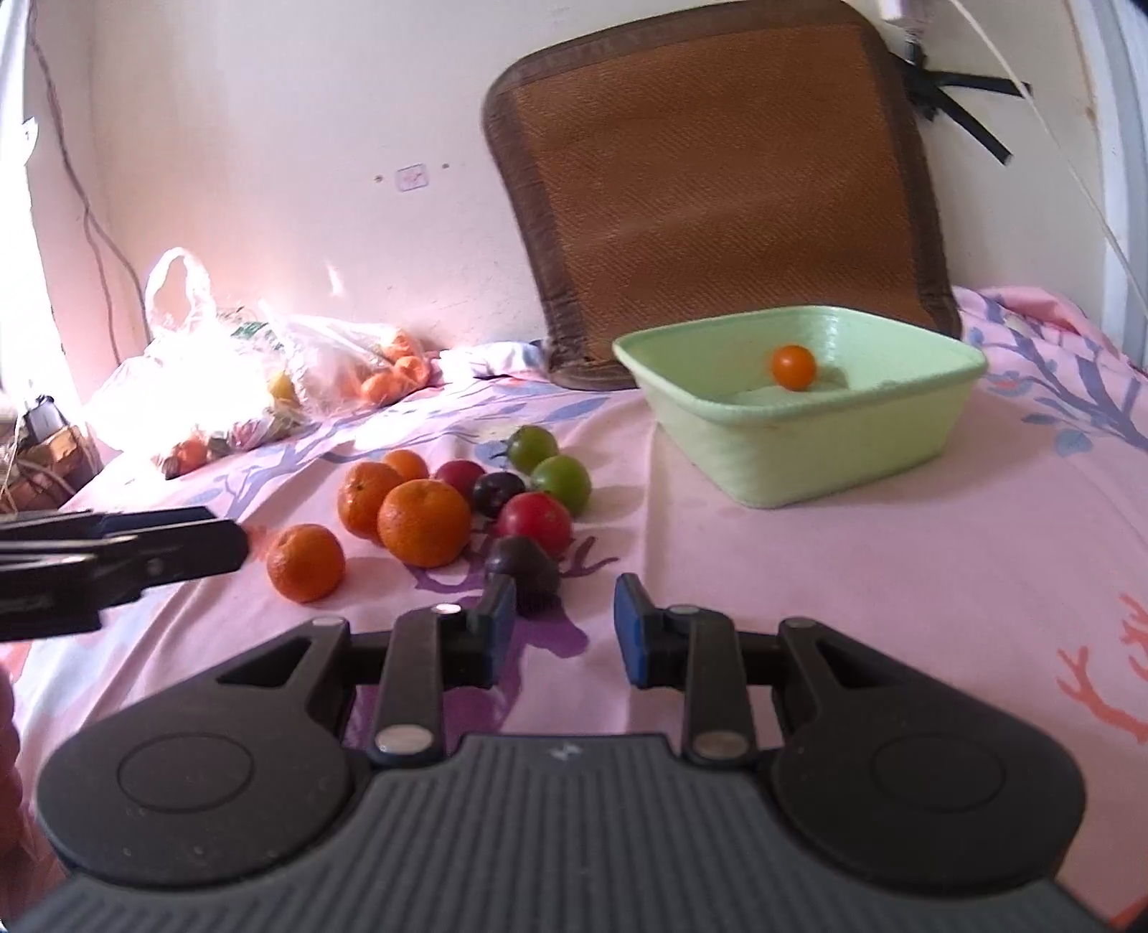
Question: A vertical line starts at the photo's centre and slides sideways. To cross the green basket at <882, 406> before reaching a side edge, which way should it slide, left or right?
a) right
b) left
Answer: a)

Question: If x were measured leftward from the right edge, which of the pink floral cloth at <994, 568> and the image centre would have the higher x, the object or the centre?
a) the centre
b) the object
Answer: a)

Question: If this image were displayed mirrored, would the part of the pink floral cloth at <994, 568> show up on the left or right half?
a) left
b) right
Answer: a)

